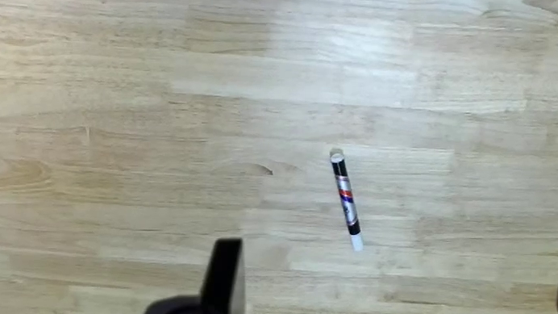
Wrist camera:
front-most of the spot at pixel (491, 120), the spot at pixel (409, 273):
the spot at pixel (491, 120)
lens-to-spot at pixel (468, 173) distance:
73.2 centimetres
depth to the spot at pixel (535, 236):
77.8 centimetres
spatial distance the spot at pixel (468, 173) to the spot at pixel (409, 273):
17.3 centimetres
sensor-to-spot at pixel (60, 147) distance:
73.0 centimetres
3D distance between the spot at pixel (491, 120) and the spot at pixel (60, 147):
51.9 centimetres
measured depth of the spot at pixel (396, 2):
63.2 centimetres
